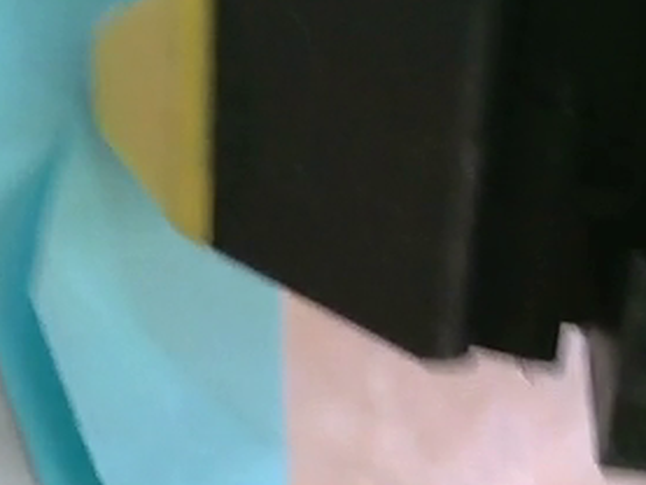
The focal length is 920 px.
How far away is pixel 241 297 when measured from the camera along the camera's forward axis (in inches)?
6.38

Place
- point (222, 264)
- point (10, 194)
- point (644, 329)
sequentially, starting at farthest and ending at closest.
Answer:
point (222, 264), point (10, 194), point (644, 329)

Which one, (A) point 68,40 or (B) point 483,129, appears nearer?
(B) point 483,129

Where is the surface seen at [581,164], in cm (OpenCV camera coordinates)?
(2.7, -0.8, 9.6)

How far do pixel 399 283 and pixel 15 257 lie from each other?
65 millimetres

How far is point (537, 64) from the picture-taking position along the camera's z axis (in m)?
0.10

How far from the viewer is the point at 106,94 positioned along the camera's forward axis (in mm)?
133

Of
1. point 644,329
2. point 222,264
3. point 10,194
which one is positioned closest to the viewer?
point 644,329

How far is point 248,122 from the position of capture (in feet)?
0.36

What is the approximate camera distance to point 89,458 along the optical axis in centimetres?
14.1

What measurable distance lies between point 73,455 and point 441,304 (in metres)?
0.07

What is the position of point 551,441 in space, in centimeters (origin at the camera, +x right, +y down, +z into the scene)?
(5.2, 4.5, 20.6)

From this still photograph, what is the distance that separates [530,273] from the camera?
0.327 feet

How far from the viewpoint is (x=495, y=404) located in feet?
0.65

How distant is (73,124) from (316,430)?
6.9cm

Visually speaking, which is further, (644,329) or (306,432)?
(306,432)

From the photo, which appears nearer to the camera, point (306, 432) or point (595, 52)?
point (595, 52)

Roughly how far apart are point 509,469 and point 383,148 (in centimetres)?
11.7

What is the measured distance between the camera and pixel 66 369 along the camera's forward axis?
14.1 cm

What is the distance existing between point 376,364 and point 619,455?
0.09m

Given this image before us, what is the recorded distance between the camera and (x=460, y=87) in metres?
0.10

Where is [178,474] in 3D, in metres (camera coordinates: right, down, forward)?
(-0.024, 0.039, 0.150)
